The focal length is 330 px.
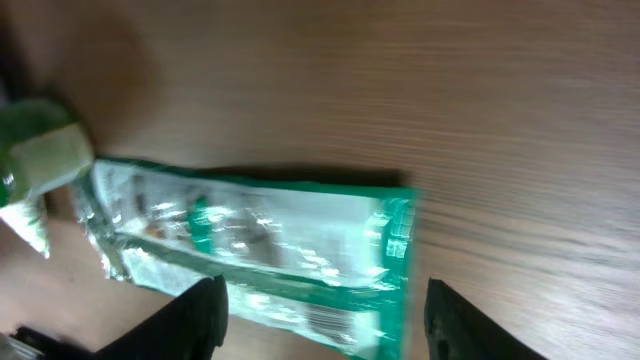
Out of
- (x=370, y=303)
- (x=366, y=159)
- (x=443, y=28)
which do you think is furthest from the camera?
(x=370, y=303)

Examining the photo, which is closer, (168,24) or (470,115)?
(470,115)

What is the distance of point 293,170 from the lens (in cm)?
19.7

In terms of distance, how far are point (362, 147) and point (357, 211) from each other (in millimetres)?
34

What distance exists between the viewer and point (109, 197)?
269 mm

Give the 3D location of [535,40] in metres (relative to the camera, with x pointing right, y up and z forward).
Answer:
(0.086, 0.055, 0.127)

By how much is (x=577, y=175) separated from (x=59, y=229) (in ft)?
1.457

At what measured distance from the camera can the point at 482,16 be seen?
0.426 feet

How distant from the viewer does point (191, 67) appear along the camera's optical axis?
193 millimetres

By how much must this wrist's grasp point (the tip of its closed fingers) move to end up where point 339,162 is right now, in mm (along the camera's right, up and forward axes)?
(13, 44, 88)

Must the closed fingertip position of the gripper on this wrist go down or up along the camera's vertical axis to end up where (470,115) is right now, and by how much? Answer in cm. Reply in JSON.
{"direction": "up", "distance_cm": 6.4}

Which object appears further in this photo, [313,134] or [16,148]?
[16,148]

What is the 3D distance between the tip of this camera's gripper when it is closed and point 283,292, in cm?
13.4

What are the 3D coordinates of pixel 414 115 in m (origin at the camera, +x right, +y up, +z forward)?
(0.047, 0.031, 0.157)

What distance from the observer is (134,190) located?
0.245 m

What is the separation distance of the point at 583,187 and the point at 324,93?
12.7 cm

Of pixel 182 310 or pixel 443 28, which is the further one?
pixel 443 28

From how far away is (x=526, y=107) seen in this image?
0.452 ft

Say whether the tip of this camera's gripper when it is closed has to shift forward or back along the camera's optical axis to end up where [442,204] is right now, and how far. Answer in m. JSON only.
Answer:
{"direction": "forward", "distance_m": 0.076}

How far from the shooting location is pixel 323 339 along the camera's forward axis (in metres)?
0.231

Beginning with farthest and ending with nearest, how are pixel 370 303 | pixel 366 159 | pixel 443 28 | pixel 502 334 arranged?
pixel 370 303 > pixel 366 159 > pixel 443 28 > pixel 502 334

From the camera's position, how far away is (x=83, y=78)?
0.231m

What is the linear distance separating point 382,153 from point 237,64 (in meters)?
0.094

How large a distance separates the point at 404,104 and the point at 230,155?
0.374 feet

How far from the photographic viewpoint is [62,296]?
423 millimetres

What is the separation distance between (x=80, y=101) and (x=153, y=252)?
129 millimetres

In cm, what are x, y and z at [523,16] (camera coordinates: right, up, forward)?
(8.0, 6.3, 12.5)
